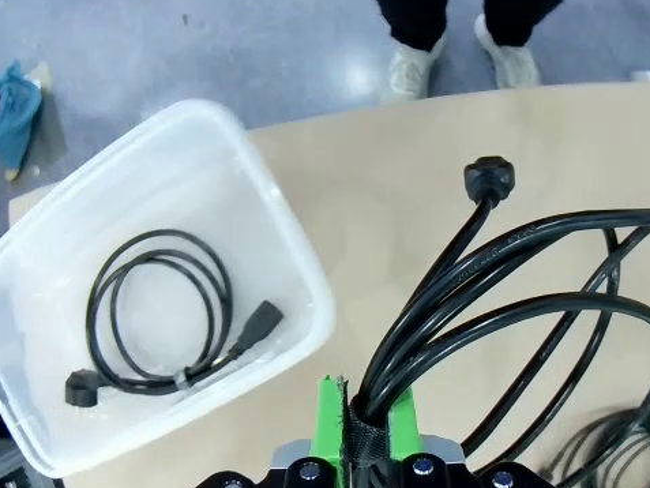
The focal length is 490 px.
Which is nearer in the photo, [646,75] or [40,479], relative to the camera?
[646,75]

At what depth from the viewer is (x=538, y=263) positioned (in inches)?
16.40

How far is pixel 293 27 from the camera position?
4.424ft

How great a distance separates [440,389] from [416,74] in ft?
3.178

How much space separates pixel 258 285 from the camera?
0.448 m

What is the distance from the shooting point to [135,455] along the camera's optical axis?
0.481m

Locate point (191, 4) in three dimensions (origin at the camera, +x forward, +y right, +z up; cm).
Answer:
(141.1, -43.3, 76.1)

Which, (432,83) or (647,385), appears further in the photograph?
(432,83)

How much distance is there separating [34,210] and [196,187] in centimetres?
15.3

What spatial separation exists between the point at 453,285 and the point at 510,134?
32.8 centimetres

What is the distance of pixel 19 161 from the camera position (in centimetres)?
150.2

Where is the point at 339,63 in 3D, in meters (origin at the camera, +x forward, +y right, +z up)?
(1.324, 0.035, 0.506)

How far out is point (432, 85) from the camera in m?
1.305

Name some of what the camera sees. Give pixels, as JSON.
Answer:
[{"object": "boxed cable", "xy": [158, 308]}]

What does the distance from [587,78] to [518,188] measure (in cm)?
109.5

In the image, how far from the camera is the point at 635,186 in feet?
1.314

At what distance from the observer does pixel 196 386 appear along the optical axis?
431 millimetres

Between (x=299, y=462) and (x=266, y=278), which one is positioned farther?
(x=266, y=278)
